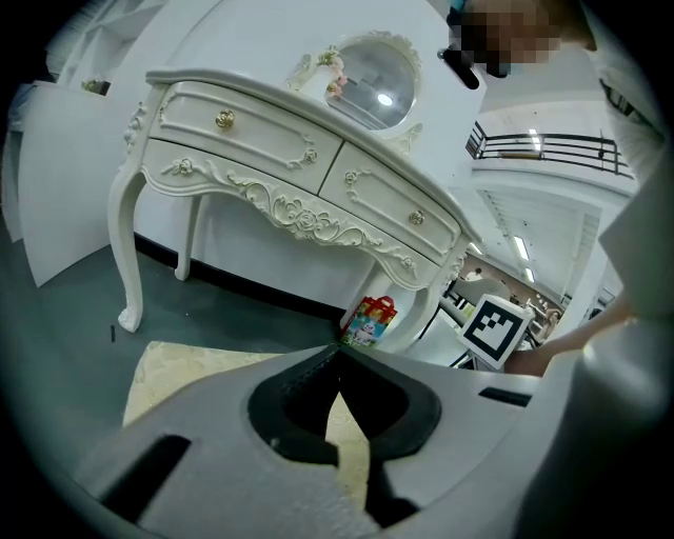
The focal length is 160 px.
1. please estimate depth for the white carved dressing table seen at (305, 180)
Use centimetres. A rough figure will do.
27
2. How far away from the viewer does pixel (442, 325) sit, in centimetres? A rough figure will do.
177
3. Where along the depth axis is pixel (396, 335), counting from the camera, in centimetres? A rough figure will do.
53
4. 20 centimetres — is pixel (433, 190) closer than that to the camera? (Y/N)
N.
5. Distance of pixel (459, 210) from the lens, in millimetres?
311
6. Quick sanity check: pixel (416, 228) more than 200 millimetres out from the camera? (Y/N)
Y.
